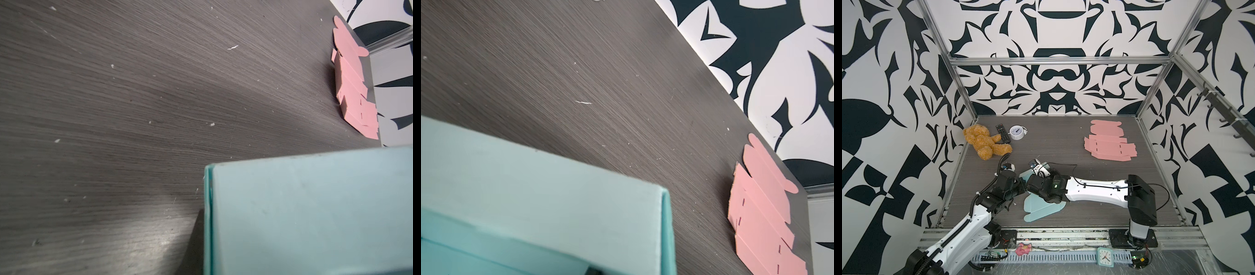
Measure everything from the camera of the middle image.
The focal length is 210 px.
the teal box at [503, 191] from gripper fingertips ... 2.4 inches.
